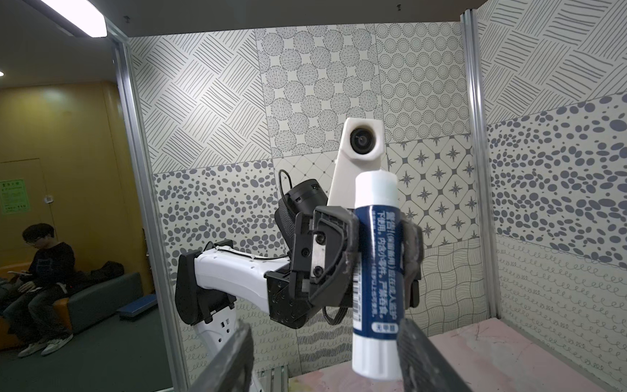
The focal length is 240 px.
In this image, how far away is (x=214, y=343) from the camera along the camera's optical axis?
1.355 ft

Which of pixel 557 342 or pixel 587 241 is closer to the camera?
pixel 587 241

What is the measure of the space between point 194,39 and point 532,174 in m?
0.97

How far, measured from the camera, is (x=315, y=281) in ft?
0.53

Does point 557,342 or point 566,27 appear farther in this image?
point 557,342

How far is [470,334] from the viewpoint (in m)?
0.74

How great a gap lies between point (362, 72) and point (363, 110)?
102 mm

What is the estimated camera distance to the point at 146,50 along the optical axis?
0.64 m

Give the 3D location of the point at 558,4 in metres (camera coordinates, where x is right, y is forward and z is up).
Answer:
(0.553, 0.521, 0.403)

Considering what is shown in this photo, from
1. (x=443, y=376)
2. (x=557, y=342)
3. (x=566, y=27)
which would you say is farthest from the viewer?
(x=557, y=342)

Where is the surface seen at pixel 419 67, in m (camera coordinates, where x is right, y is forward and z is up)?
(0.331, 0.739, 0.372)

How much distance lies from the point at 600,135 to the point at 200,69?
942 mm

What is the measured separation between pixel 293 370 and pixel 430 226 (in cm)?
60.6

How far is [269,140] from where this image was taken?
69.2cm

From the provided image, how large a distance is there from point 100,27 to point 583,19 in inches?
39.26

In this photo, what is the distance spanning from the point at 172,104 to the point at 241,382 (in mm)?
723

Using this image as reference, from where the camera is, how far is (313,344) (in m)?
0.76

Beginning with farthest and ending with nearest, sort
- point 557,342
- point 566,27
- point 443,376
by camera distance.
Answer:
point 557,342 → point 566,27 → point 443,376

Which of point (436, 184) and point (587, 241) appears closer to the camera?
point (587, 241)

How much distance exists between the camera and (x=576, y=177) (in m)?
0.54

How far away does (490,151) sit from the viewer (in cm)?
75.9

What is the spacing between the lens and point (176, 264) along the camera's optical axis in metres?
0.68

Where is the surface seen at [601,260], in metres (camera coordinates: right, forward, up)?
(0.645, 0.517, -0.134)
